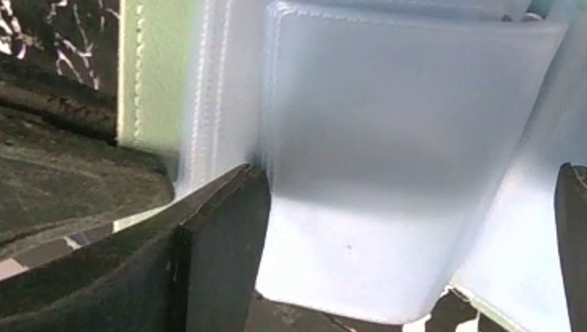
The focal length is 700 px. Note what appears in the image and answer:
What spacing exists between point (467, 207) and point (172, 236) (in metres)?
0.07

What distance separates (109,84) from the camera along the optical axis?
0.26 m

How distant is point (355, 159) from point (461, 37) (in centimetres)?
3.6

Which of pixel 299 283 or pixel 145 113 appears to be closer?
pixel 145 113

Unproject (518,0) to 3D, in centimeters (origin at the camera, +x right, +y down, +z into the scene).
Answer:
(4.1, -3.0, 12.0)

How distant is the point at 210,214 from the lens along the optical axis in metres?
0.12

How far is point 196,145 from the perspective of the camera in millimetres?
146

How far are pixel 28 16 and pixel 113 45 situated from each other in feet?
0.15

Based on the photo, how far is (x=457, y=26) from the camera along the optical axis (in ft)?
0.39

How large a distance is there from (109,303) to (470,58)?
7.2cm

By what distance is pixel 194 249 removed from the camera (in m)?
0.11

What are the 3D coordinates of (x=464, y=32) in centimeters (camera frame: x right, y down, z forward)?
(3.0, -2.3, 11.9)

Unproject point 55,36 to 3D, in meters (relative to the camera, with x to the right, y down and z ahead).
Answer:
(-0.084, -0.048, 0.270)

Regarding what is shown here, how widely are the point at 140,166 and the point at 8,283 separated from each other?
53mm

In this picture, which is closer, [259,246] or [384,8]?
[384,8]

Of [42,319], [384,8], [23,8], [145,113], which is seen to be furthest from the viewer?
[23,8]

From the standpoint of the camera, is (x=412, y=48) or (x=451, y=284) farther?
(x=451, y=284)

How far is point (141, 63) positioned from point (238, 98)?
18mm

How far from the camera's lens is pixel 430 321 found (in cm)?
22.0

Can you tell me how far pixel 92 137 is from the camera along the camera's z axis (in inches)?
5.80

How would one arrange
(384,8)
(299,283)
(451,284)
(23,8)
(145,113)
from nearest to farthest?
(384,8) → (145,113) → (299,283) → (451,284) → (23,8)

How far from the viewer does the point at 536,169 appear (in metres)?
0.15

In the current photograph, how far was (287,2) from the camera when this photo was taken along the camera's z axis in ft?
0.40
